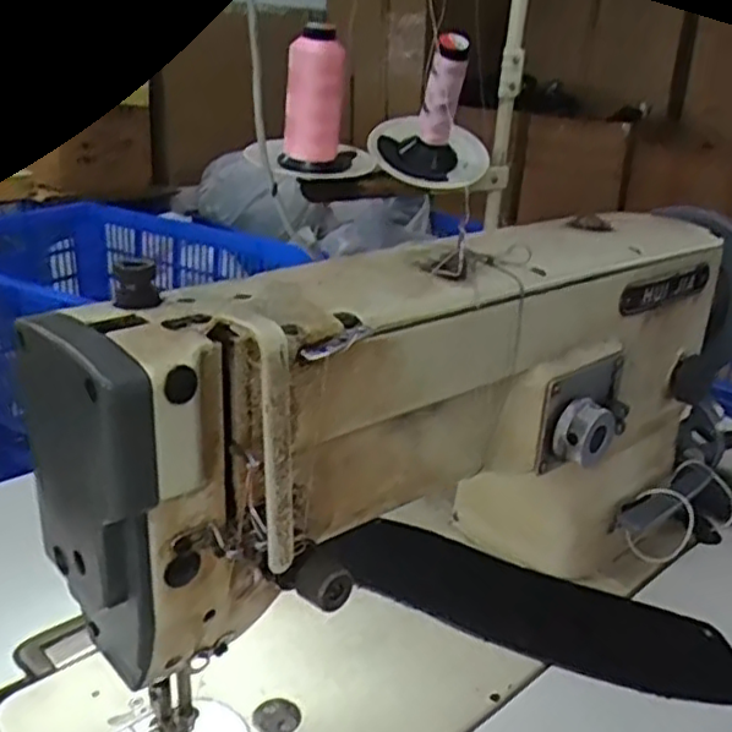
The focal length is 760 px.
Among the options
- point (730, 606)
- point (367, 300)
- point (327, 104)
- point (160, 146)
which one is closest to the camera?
point (367, 300)

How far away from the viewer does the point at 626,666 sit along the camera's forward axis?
0.457 metres

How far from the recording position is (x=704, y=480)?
0.588 m

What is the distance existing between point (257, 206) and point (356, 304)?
214.7 cm

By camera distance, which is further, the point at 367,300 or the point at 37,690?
the point at 37,690

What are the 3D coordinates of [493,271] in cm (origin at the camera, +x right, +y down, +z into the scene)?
(6.4, -4.7, 37.8)

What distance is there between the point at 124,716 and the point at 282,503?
20.2cm

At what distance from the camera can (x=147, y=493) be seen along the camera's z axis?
0.266 metres

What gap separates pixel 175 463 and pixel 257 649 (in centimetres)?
22.2

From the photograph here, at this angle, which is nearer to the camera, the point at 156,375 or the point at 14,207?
the point at 156,375

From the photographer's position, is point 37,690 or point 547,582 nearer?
point 37,690

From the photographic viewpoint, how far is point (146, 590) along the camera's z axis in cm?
29.0

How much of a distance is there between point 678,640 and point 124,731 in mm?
329

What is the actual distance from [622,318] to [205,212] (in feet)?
7.128

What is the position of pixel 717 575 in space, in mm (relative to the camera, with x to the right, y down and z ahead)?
(241, 144, 522)

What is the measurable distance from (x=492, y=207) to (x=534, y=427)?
0.473 meters

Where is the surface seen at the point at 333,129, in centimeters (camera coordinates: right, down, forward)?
(-3.0, -22.0, 70.9)

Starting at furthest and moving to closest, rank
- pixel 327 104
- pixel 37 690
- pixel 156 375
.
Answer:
1. pixel 327 104
2. pixel 37 690
3. pixel 156 375

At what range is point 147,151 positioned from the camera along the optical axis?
226.3 centimetres

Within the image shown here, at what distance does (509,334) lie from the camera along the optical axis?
384 millimetres

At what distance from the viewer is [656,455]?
0.567m

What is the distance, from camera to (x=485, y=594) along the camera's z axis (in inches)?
19.82

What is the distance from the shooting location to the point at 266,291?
1.077 ft
